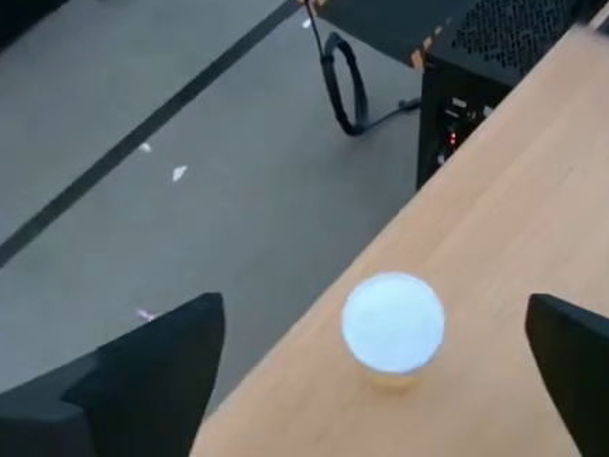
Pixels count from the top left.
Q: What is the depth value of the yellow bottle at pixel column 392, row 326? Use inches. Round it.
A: Along the camera's viewing axis, the yellow bottle at pixel column 392, row 326 is 4 in out.
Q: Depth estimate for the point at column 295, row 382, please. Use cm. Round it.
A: The distance from the camera to the point at column 295, row 382 is 17 cm.
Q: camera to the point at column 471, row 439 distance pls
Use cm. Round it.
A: The depth of the point at column 471, row 439 is 15 cm.
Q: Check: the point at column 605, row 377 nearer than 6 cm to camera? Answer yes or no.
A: no
